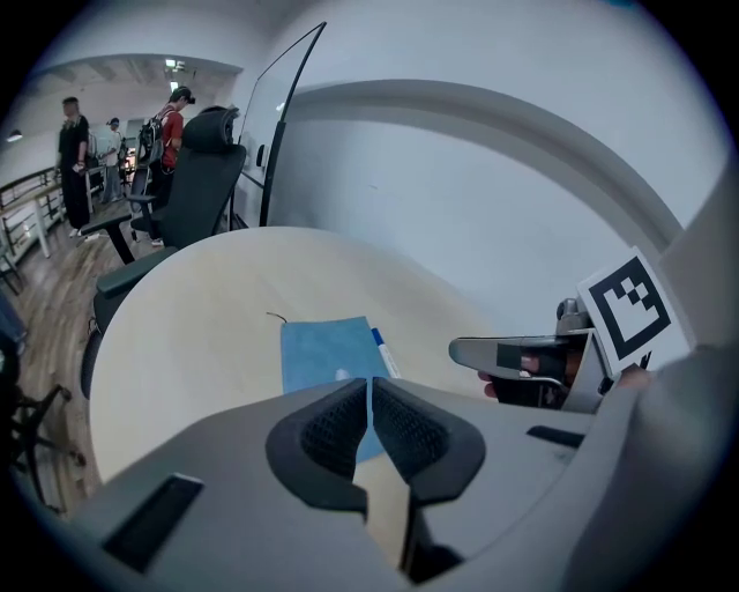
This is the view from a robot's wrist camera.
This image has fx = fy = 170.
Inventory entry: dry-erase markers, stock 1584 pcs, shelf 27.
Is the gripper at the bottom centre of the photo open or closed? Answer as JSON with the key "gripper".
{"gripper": "closed"}
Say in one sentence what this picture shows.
A gripper points toward a light round table with a blue notebook and a marker pen on it, while a few people stand in the background.
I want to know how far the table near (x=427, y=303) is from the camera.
55.3 centimeters
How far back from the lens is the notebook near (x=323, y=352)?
26.7 centimeters
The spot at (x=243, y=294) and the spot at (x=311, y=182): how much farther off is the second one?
87.9 centimeters
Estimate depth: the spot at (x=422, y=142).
68.5 centimeters
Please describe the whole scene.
A light-coloured round table stands against a white wall, with a blue notebook and a white and blue pen lying on it. A black office chair is beside the table, and several people stand on a wooden floor in the room behind it. A second gripper with a black and white square marker reaches in from the right.
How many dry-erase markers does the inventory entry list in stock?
1584 pcs
